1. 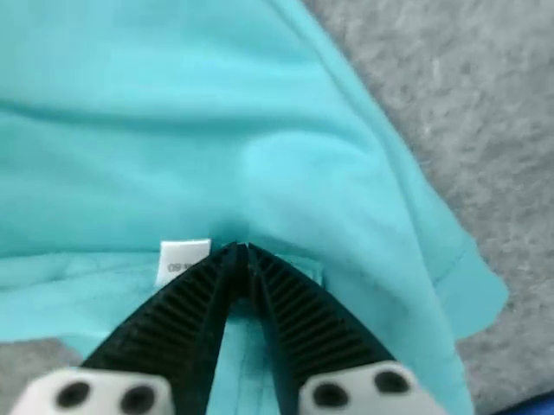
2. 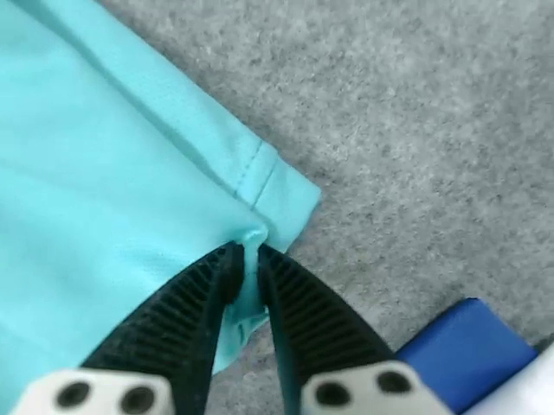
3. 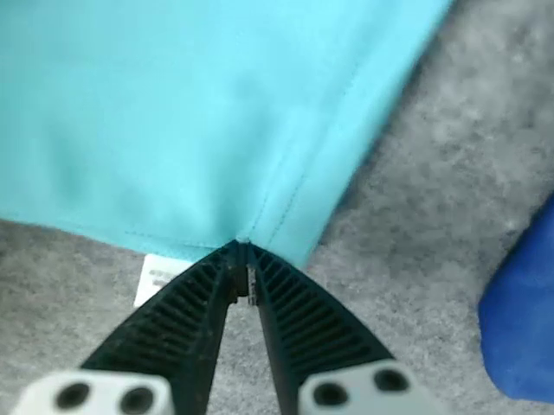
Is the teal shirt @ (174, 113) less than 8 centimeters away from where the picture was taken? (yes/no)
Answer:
no
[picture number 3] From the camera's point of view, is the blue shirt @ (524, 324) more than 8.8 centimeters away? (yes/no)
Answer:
yes
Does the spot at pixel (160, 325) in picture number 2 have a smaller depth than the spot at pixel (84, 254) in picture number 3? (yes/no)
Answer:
yes
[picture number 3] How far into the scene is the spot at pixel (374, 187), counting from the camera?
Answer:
12.3 centimeters
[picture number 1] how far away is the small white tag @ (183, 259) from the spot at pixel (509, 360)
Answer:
14.1 centimeters
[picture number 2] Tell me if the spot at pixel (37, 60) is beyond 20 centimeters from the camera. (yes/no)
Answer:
no
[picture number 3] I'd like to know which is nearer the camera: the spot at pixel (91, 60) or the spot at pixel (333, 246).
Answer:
the spot at pixel (91, 60)
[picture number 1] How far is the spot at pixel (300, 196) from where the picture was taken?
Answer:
12.6 centimeters
